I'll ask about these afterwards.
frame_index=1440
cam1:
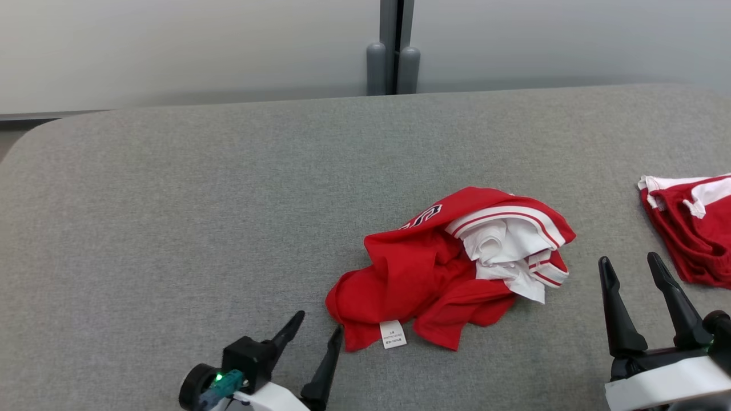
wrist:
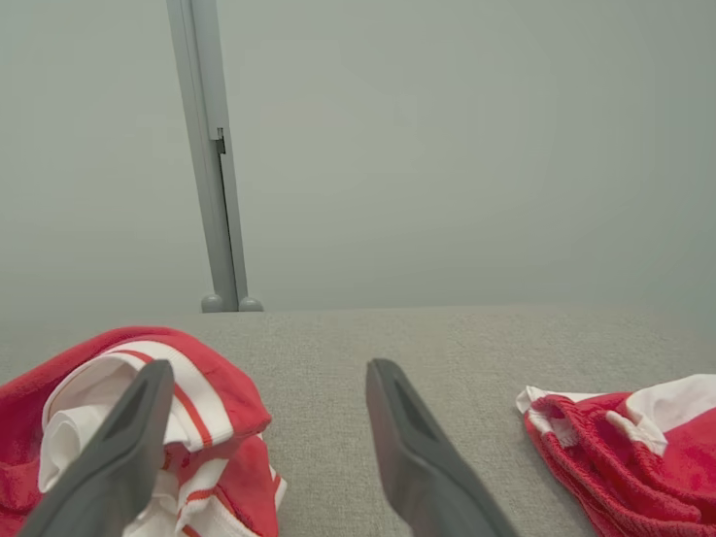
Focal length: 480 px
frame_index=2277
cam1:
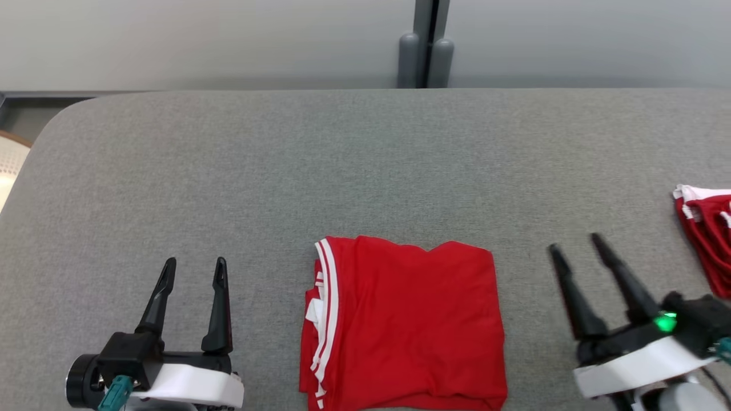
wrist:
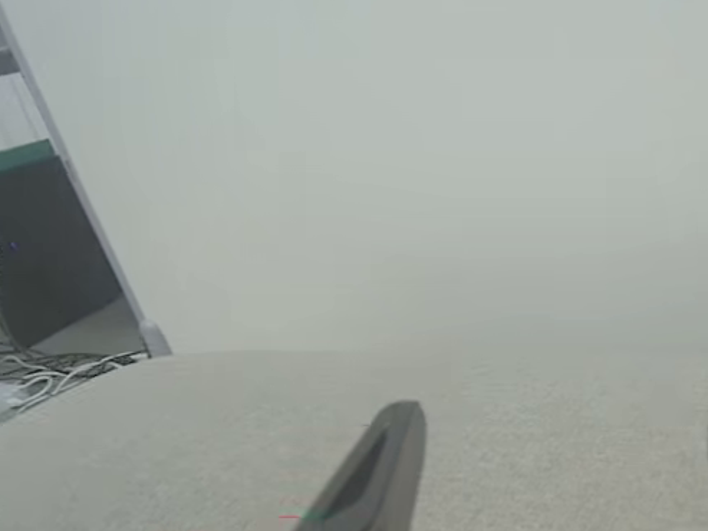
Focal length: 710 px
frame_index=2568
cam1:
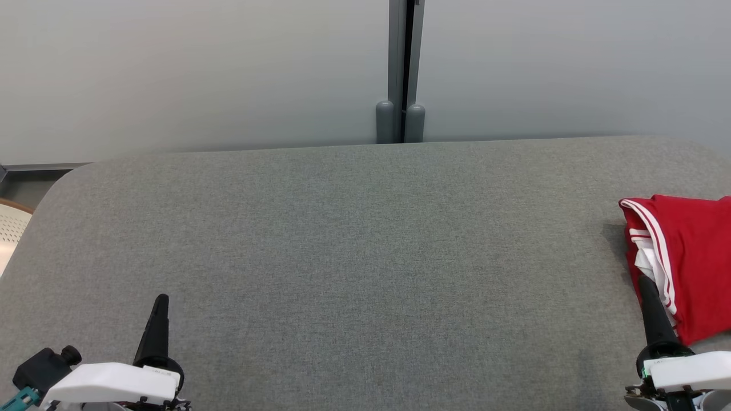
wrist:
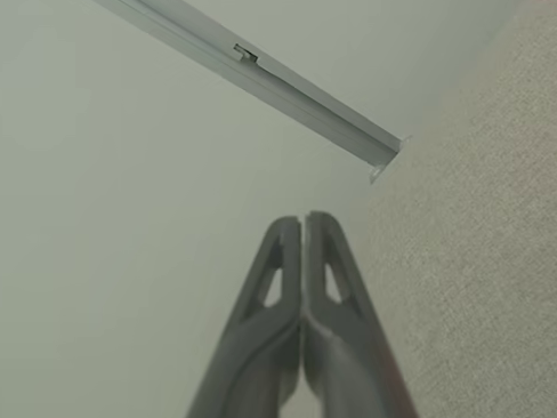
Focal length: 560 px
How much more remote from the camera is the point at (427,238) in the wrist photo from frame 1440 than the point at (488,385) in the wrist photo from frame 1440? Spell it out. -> Fifteen inches
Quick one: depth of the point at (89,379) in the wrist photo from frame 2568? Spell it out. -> Forty-two inches
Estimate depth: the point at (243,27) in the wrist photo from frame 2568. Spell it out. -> Twenty-seven inches
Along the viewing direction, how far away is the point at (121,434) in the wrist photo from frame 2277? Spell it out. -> Twenty-one inches
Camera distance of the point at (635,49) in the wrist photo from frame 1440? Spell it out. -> Twenty-six inches
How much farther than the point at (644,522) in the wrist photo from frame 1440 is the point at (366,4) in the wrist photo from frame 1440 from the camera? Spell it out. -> Sixteen inches
